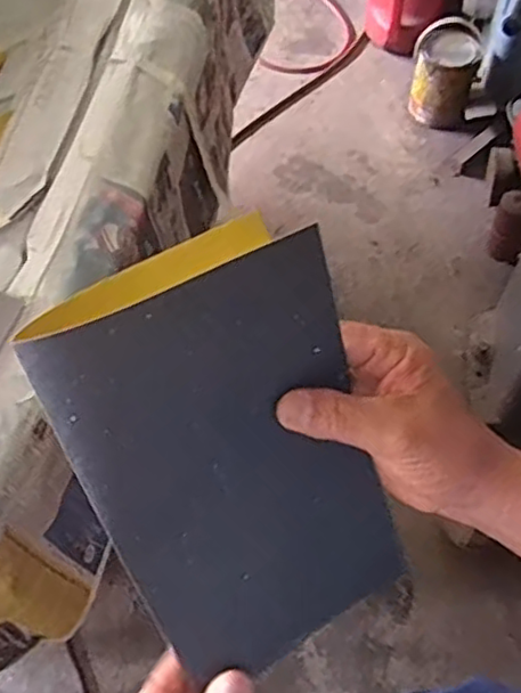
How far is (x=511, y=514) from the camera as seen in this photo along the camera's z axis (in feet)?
1.18

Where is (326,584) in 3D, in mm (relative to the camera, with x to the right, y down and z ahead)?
(37, 133, 392)

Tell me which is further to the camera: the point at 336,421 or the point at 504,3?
the point at 504,3

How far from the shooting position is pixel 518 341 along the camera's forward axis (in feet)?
4.79

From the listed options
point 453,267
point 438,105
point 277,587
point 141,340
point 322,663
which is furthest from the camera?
point 438,105

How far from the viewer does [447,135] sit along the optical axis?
6.805 ft

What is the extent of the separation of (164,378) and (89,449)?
0.04 metres

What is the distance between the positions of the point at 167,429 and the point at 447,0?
7.484 feet

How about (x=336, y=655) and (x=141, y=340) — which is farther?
(x=336, y=655)

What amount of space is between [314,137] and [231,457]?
6.176ft

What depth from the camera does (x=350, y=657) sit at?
1.34m

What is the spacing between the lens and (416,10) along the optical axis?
7.207 feet

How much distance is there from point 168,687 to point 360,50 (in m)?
2.25

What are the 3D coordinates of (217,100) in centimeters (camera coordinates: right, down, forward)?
(-6.7, -38.7, 114.8)

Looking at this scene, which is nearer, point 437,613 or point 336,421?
point 336,421

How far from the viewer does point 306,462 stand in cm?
36.5

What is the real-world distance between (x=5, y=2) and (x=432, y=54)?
1.30 m

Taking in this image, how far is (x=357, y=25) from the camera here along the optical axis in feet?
7.77

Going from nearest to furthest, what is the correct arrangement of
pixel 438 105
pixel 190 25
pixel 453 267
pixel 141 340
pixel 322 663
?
pixel 141 340, pixel 190 25, pixel 322 663, pixel 453 267, pixel 438 105

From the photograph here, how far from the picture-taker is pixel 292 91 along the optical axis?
2.23 m

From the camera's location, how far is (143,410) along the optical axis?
0.32 m

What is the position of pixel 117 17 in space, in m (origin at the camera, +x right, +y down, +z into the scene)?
(-0.186, -0.431, 0.966)

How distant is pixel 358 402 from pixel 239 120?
2.00 m
